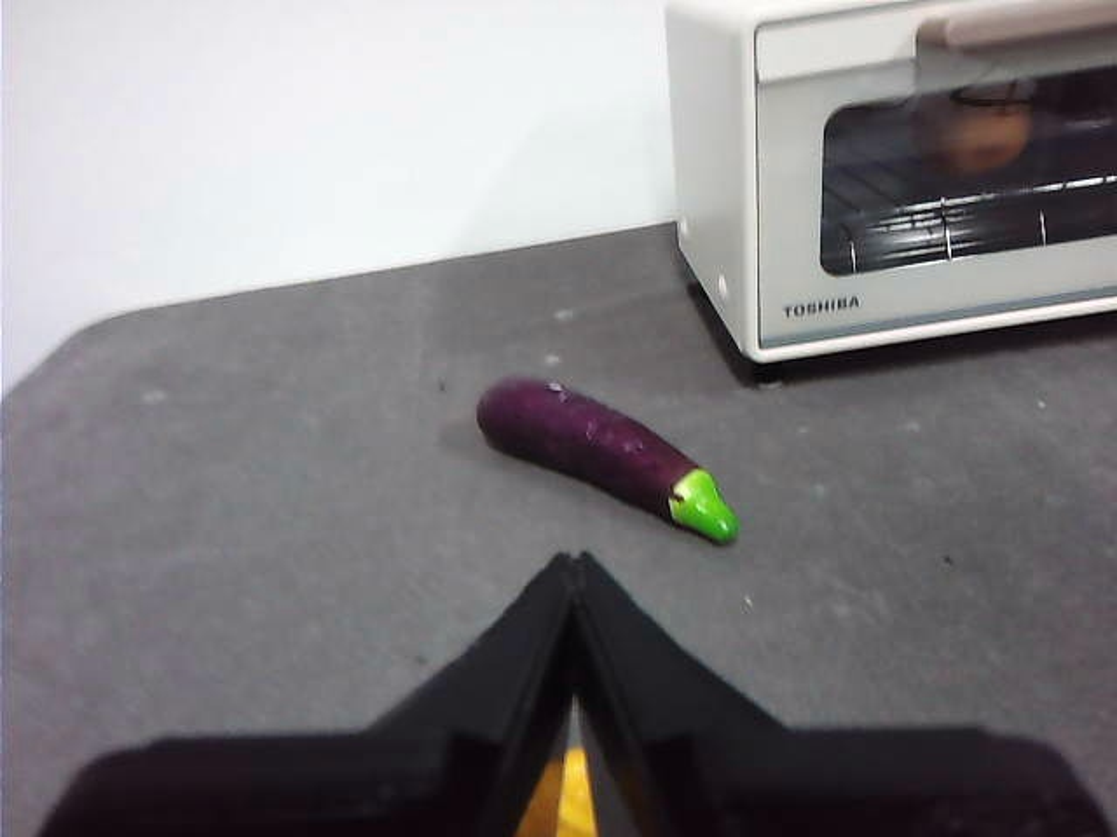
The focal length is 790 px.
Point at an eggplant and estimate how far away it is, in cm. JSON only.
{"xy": [603, 452], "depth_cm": 37.9}
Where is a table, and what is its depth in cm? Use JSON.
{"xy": [262, 469], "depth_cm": 46.0}
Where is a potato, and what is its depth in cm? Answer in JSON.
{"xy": [986, 131], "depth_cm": 38.8}
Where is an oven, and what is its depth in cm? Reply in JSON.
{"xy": [718, 173], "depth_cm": 44.8}
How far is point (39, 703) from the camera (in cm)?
32.3
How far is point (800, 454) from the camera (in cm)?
40.3
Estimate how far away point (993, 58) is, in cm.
36.3
